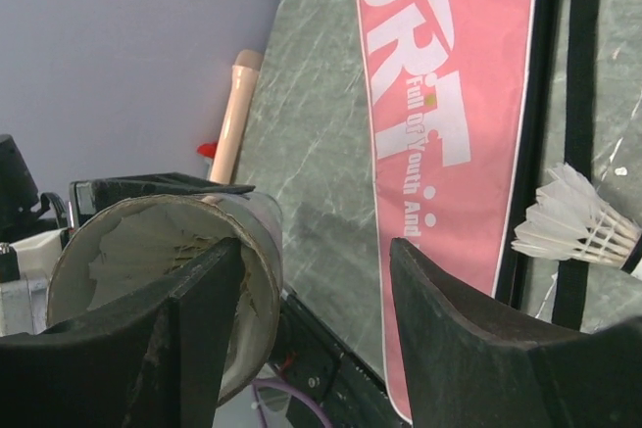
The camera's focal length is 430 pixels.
### In this wrist-cam shot, is the pink bag near (444, 6) on the left or the right side of the fingers? Tell me briefly.
From what I can see, right.

### How far forward must the end effector still travel before its fingertips draw level with the pink bag near (444, 6)? Tell me briefly.
29.8 cm ahead.

### Robot, how far forward along the gripper's axis is the black strap near (570, 290) from your fingertips? Tell me briefly.
Estimated 5.6 cm.

### left/right distance from the fingertips to the black strap near (570, 290)
Tell me briefly.
Something like 17.4 cm to the right.

### Is the shuttlecock near (573, 227) left or right of the robot hand? Tell me briefly.
Looks like right.

